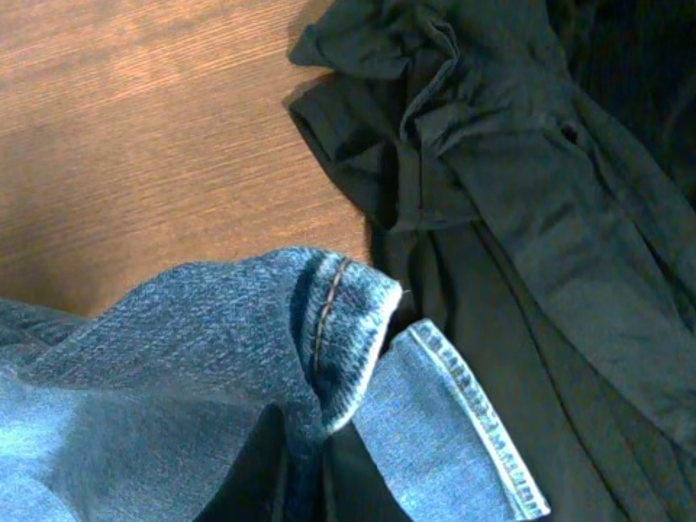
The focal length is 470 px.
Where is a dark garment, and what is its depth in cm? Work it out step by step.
Pixel: (544, 245)
Opposite edges: (446, 335), (666, 177)
Size in the image = sqrt((666 - 446)^2 + (335 - 177)^2) = 271 px
Physical size ≈ 17.9 cm
Depth = focal length * physical size / size in the image = 470 * 17.9 / 271 = 31.0 cm
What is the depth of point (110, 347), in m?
0.126
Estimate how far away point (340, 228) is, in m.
0.350
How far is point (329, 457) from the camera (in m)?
0.069
